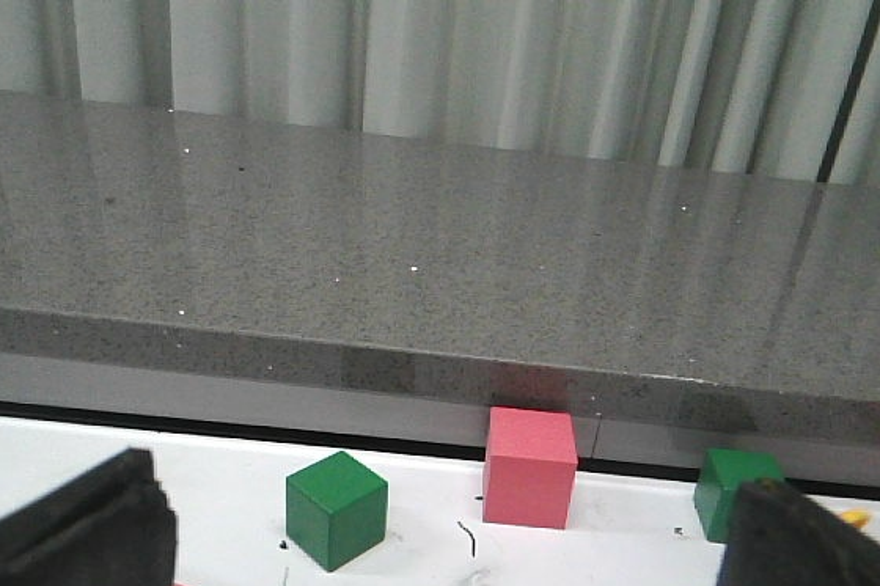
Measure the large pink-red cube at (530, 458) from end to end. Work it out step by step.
True span ≈ 8.1 cm
Edge pixels: (524, 525), (535, 411)
Span in pixels = √((535 - 524)² + (525 - 411)²) = 115 px
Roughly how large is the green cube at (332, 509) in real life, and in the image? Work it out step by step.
True span ≈ 7.3 cm
Edge pixels: (289, 536), (383, 479)
Span in pixels = √((383 - 289)² + (536 - 479)²) = 110 px
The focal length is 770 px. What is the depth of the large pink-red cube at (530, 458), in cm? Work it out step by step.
Distance from the camera = focal length × true span / span in pixels = 770 × 8.1 / 115 = 54.2 cm
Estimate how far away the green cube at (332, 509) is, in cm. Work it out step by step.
Distance from the camera = focal length × true span / span in pixels = 770 × 7.3 / 110 = 51.1 cm
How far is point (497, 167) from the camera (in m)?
1.032
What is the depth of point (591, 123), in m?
1.117
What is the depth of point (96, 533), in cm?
7.9
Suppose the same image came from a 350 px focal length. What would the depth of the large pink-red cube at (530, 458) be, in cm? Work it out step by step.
Distance from the camera = focal length × true span / span in pixels = 350 × 8.1 / 115 = 24.7 cm
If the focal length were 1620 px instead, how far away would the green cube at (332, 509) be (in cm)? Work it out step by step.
Distance from the camera = focal length × true span / span in pixels = 1620 × 7.3 / 110 = 107.5 cm
